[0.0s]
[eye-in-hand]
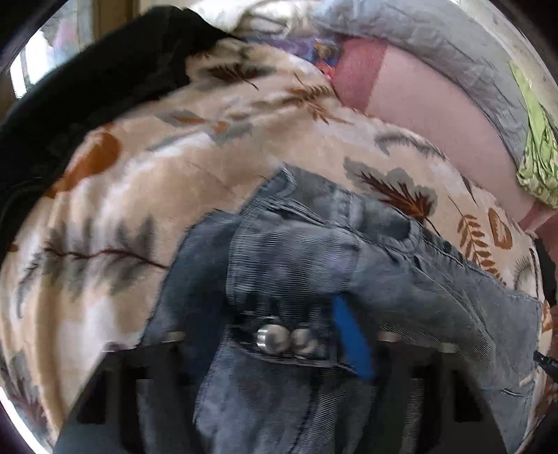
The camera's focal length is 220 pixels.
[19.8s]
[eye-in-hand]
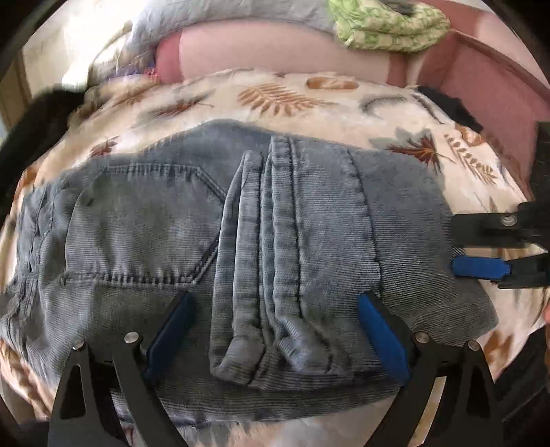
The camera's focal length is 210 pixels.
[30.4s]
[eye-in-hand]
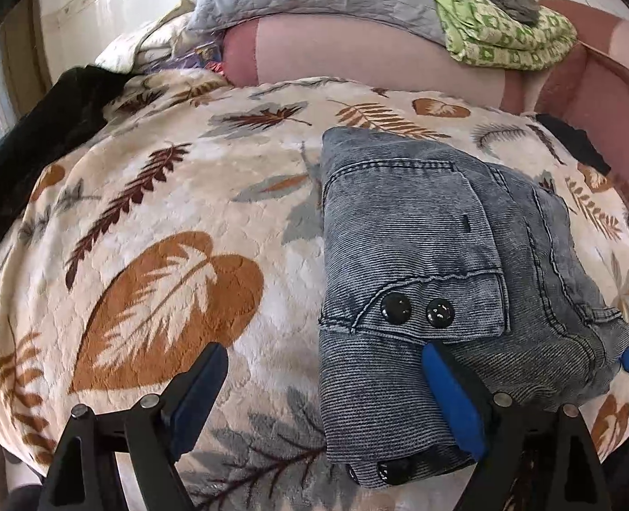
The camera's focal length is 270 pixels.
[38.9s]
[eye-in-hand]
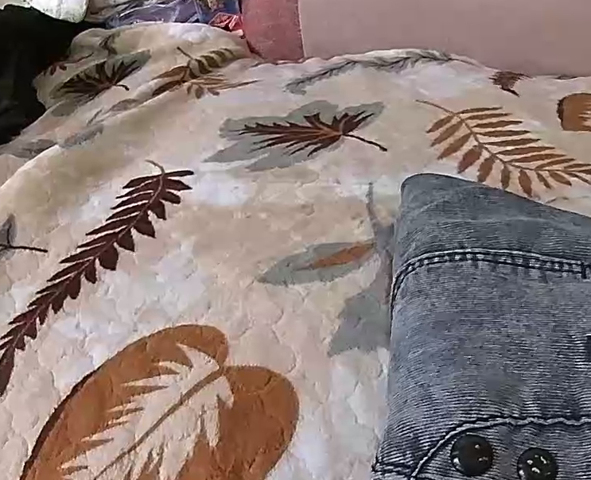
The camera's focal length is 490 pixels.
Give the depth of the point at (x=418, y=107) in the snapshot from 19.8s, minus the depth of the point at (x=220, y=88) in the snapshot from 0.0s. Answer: 0.050 meters
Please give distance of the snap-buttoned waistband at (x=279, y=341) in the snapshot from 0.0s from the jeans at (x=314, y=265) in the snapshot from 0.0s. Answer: about 0.039 meters
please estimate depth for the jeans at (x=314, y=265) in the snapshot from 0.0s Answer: about 0.101 meters
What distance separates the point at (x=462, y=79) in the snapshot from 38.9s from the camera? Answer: about 0.509 meters
